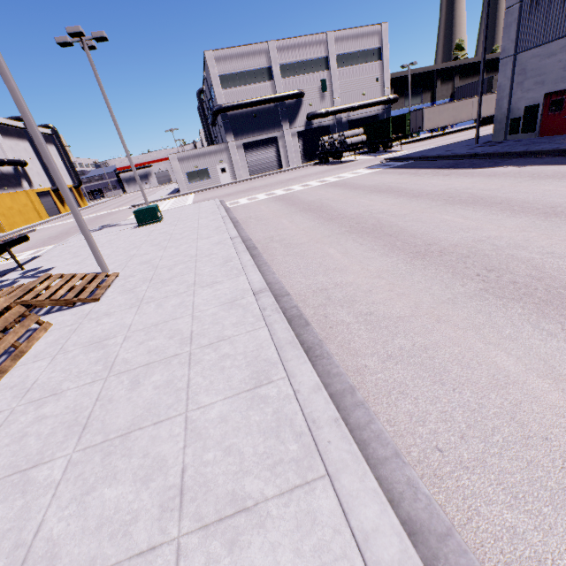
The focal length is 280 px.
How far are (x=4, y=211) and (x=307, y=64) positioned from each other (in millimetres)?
46878

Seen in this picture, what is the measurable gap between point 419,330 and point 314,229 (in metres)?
6.60

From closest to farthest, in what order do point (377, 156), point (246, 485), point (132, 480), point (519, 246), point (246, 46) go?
point (246, 485) < point (132, 480) < point (519, 246) < point (377, 156) < point (246, 46)

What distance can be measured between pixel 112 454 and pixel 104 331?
3.27 metres

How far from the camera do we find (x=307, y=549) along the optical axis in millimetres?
1965

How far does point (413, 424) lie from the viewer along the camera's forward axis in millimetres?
2895

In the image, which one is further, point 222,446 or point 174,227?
point 174,227

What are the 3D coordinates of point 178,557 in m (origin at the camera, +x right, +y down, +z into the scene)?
(-0.77, 2.01, 2.07)

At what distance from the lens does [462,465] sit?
8.12ft

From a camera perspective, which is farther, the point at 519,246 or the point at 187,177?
the point at 187,177

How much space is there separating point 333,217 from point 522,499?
9850 mm

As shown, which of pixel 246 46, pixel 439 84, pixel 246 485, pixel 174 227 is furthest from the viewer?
pixel 439 84

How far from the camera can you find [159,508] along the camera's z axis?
7.90 ft

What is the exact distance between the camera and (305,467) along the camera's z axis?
247 centimetres

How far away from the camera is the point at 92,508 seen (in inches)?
99.0

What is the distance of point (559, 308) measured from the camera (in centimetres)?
400

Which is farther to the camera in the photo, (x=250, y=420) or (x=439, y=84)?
(x=439, y=84)

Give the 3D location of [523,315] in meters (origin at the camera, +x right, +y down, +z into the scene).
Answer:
(3.41, 0.46, 4.02)

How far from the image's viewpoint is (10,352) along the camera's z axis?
563cm

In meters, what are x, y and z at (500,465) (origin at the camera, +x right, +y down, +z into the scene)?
(1.86, 1.56, 2.42)

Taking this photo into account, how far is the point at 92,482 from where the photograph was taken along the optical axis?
275 cm

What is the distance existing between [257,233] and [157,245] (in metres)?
4.27

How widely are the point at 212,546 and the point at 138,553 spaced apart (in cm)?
59
